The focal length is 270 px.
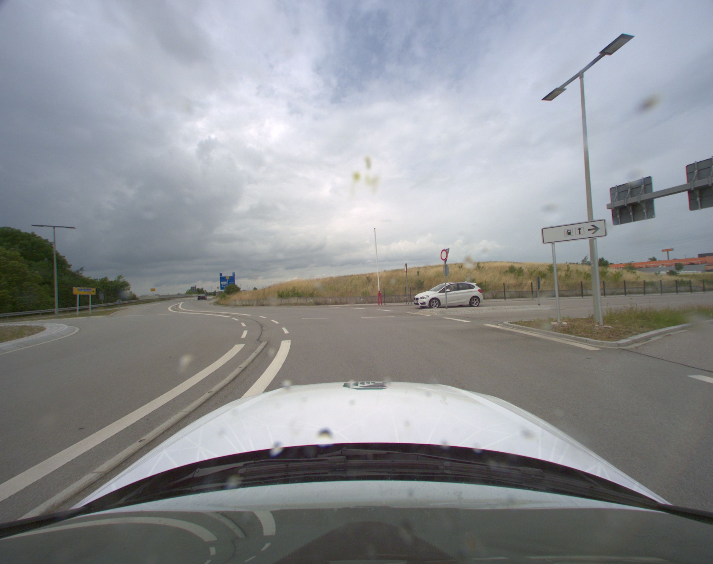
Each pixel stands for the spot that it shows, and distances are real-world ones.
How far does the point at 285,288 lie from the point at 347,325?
2658 centimetres

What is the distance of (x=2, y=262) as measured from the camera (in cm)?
3117

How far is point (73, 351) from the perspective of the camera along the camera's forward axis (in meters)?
7.43

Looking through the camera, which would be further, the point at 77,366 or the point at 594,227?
the point at 594,227

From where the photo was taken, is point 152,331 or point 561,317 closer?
point 561,317

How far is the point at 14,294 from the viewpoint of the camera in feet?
102

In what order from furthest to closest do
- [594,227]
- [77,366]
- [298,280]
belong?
[298,280] → [594,227] → [77,366]

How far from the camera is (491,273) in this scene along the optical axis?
34.4m

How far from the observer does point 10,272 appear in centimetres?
3172

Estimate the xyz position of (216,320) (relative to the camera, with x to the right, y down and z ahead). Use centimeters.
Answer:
(-811, 218, 1490)

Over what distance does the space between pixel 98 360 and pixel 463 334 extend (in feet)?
30.2

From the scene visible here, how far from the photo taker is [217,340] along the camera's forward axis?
8320 mm

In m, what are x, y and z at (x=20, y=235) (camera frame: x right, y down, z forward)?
(-54.23, -6.99, 42.40)

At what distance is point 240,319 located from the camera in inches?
614

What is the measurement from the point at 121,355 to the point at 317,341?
15.9 feet

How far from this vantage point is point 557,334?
6.97m

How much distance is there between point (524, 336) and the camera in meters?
7.15

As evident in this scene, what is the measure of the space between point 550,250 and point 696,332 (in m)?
3.89

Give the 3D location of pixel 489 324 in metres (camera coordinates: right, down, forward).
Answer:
(4.48, 1.52, 9.33)

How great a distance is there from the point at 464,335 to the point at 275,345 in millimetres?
5224

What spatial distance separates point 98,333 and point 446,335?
13.8 metres

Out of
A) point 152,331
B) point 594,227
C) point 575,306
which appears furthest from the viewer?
point 575,306

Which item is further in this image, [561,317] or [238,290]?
[238,290]
